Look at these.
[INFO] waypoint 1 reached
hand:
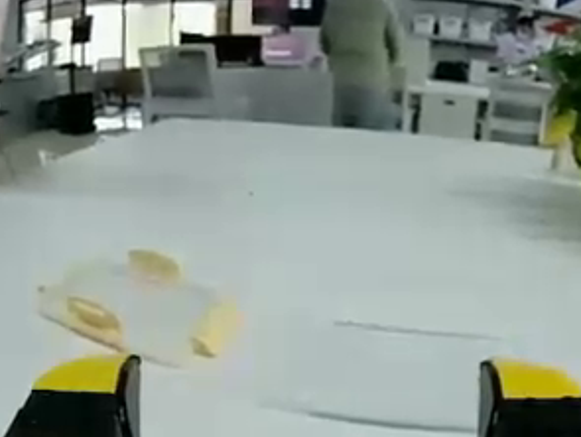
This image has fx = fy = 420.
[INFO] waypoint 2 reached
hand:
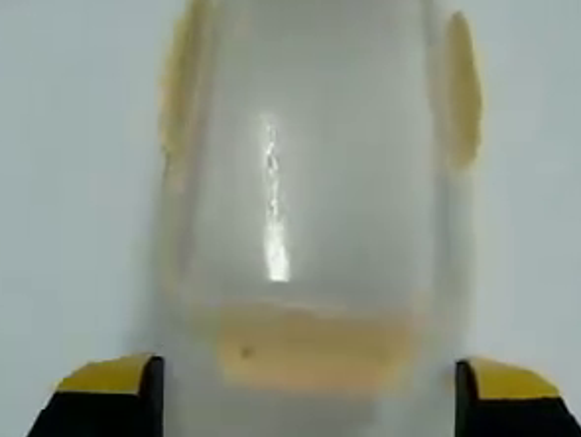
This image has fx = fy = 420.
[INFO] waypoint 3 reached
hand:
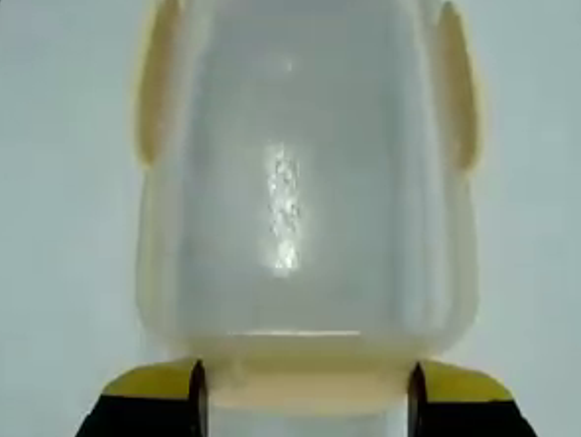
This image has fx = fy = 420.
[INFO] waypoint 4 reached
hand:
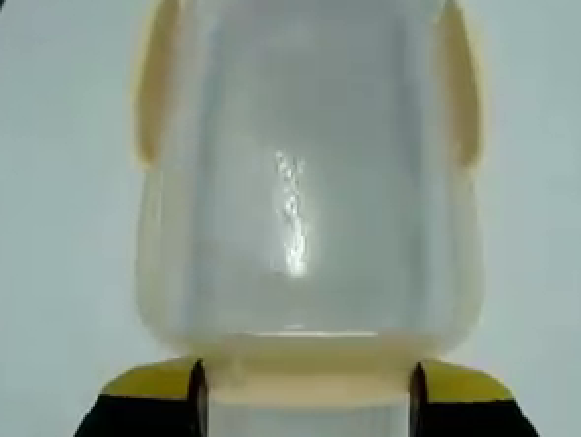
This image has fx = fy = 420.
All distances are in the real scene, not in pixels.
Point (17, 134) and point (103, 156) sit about 0.07 m from each other.
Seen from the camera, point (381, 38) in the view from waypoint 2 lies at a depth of 0.16 m.
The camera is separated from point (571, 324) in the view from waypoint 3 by 0.20 m.
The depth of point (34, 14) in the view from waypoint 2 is 0.16 m.
